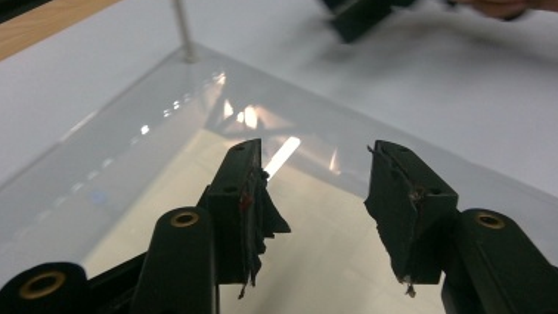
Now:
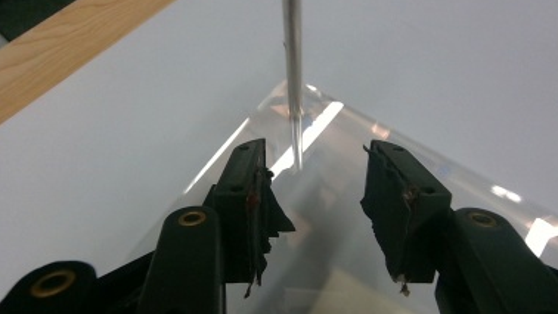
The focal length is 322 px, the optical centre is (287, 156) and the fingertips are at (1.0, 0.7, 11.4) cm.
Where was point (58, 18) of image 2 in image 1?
[27, 16]
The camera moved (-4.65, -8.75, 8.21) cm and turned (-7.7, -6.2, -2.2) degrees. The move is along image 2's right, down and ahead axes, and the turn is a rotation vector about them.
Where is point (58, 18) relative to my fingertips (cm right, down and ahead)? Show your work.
Same point in image 1: (27, 16)
Lens distortion: small
Corrected for the turn = (27, 16) rotated by (7.7, 6.2, 2.2) degrees = (71, -35)
Parallax in y = -35 - 18 = -53 px
Pixels from centre = -35 - 156 = -191 px
Depth = (focal length * move down - pixels from centre * move ahead) / parallax = (322 * (-8.75) - (-191) * 8.21) / (-53) = (-2817.5 - (-1568.11)) / (-53) = -1249.39 / (-53) = 23.6 cm
Right of the camera ≈ -17.1 cm
Down from the camera ≈ -10.3 cm
Offset = (right, down, depth) - fingertips = (-17.1, -10.3, 23.6) - (1.0, 0.7, 11.4) = (-18.1, -11.0, 12.2) cm
Between the fingers? no
